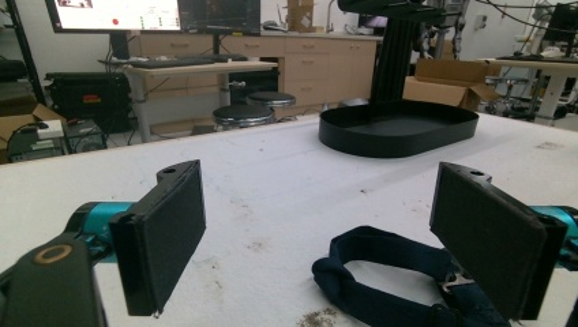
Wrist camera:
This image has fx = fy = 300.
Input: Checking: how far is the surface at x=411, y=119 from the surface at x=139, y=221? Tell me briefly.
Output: Close to 576 mm.
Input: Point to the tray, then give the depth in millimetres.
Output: x=398, y=127, 516 mm
